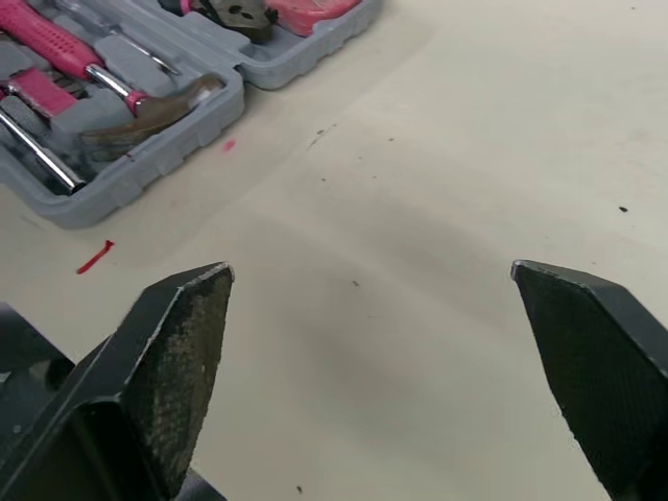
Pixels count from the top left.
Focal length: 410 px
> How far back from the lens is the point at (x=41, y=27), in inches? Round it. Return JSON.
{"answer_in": 10}
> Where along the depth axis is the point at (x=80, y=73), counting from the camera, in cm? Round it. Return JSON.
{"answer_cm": 23}
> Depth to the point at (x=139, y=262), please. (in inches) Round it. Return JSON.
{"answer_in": 7}
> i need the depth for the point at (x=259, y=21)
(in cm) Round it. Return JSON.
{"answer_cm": 25}
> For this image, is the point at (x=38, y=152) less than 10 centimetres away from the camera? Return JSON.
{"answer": false}
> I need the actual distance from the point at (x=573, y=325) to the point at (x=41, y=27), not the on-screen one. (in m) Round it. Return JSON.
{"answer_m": 0.32}
